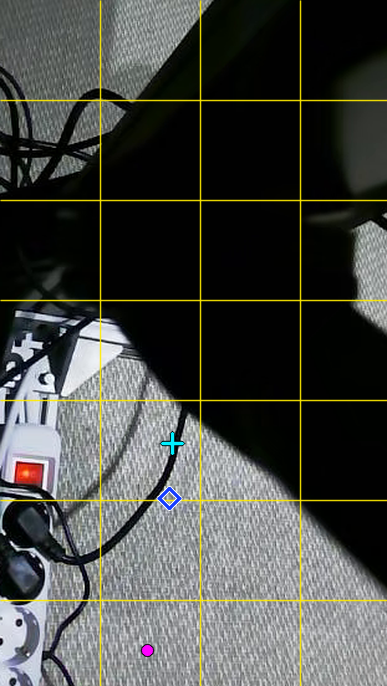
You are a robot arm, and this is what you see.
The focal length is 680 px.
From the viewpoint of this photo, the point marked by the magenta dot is 56.4 cm away.
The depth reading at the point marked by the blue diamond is 58.8 cm.
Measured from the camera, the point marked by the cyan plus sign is 59.8 cm away.
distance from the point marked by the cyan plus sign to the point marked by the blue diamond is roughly 4.5 cm
